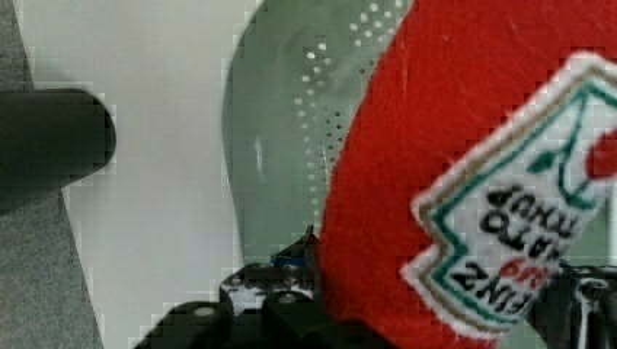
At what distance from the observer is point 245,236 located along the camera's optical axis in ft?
0.88

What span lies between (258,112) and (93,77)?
0.10 metres

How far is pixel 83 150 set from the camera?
0.25 metres

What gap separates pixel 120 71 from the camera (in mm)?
262

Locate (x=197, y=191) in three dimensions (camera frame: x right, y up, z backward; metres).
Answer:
(-0.070, -0.013, -0.265)

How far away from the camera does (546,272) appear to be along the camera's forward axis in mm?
111

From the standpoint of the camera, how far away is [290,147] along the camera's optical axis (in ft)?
0.86

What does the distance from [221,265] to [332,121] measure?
108mm

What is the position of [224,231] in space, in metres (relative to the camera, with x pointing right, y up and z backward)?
(-0.054, -0.037, -0.267)

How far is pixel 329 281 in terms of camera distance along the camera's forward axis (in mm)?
127

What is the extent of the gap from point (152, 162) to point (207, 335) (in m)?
0.19

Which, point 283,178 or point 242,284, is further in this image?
point 283,178

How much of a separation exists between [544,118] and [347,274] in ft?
0.20

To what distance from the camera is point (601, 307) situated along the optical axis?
0.11 m

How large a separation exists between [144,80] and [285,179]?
100mm

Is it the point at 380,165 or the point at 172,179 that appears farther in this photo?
the point at 172,179

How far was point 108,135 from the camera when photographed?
0.854 ft

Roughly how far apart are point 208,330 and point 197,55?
0.20m

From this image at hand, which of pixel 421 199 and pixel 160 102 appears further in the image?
pixel 160 102

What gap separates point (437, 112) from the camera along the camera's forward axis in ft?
0.32

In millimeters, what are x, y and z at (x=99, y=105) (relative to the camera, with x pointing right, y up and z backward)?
(-124, 37, -260)
